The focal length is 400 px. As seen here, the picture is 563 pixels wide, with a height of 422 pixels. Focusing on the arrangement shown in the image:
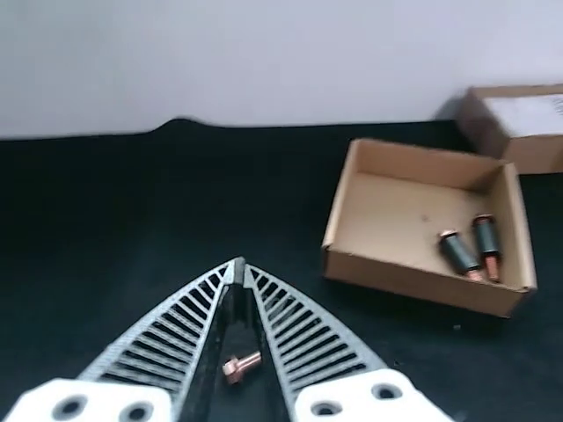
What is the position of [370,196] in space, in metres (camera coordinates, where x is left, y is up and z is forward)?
(-0.096, 0.008, 0.394)

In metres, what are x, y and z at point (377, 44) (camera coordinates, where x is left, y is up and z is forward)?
(-0.118, 0.180, 0.452)

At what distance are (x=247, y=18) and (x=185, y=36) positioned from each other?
6.9 cm

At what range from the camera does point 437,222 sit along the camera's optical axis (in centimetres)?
37.4

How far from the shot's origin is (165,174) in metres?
0.394

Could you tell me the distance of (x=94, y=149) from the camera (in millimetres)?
415

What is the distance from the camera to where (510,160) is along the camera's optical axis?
0.424 meters

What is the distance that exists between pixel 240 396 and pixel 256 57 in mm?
345

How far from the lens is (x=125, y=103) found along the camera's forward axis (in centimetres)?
47.1

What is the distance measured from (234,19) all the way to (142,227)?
23.4cm

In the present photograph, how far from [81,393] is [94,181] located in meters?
0.339

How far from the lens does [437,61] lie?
47.4cm

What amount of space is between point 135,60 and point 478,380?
1.417 ft

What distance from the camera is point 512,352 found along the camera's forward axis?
0.953 ft

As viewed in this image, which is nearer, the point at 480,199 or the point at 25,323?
the point at 25,323

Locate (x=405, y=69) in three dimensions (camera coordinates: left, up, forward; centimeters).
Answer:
(-15.7, 16.1, 47.7)

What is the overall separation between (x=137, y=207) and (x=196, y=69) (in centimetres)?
18.3

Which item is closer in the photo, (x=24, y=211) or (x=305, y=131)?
(x=24, y=211)

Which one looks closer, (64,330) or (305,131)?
(64,330)

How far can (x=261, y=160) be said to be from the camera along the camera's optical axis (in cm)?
42.7

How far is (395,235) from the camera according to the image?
0.360 meters
